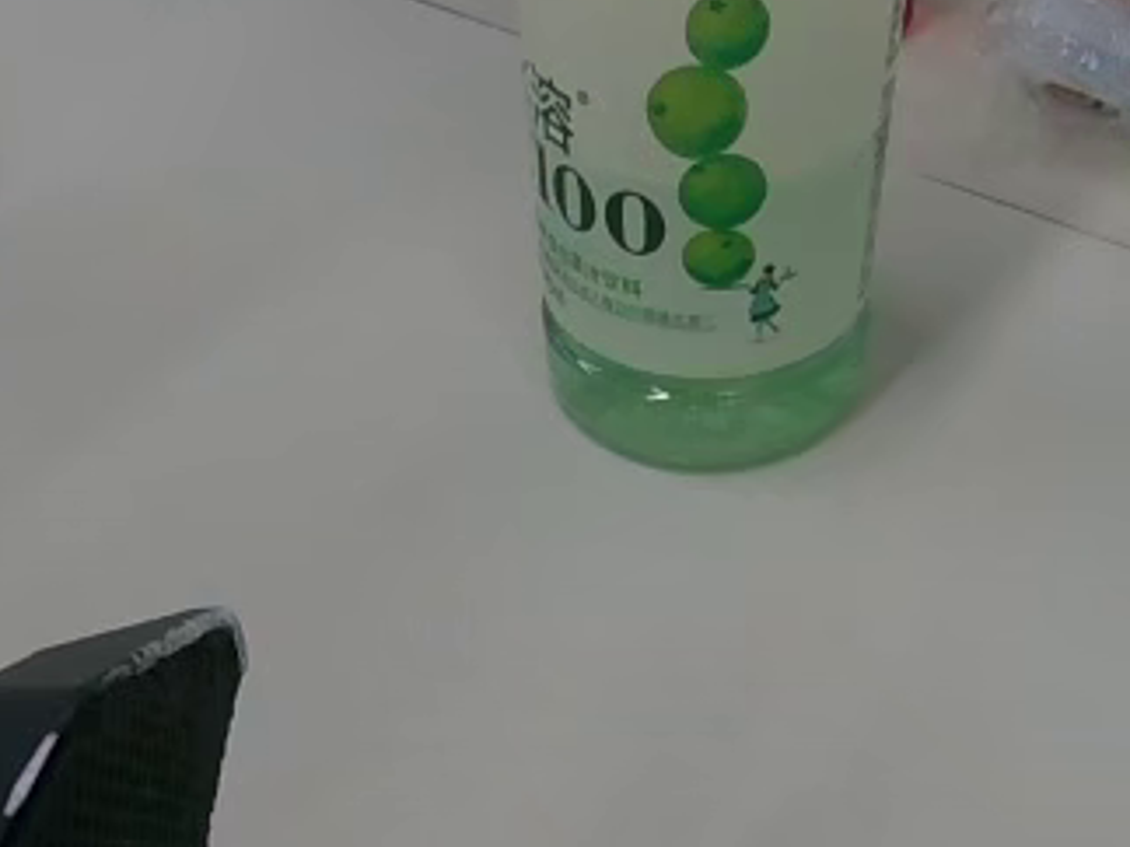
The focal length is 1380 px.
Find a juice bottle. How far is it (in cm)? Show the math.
Location: (715, 106)
Edges: (530, 94), (890, 94)
Span in pixels = 890 - 530 = 360 px
Physical span ≈ 5.8 cm
Depth = focal length * physical span / span in pixels = 1380 * 5.8 / 360 = 22.2 cm
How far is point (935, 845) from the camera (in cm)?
20.2
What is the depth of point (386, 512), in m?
0.256
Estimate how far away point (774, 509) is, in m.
0.251
